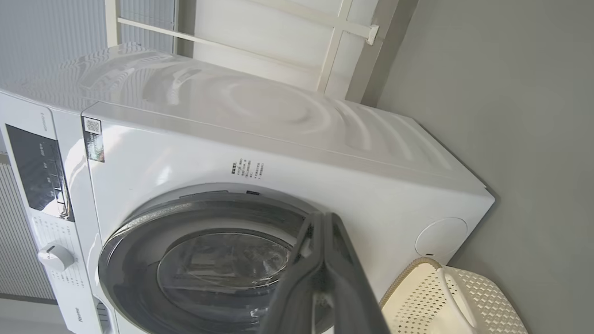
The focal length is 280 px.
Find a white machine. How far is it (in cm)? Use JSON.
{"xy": [178, 155], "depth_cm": 40.1}
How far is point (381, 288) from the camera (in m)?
0.60
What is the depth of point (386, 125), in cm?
67.1
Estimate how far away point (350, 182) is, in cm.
45.1
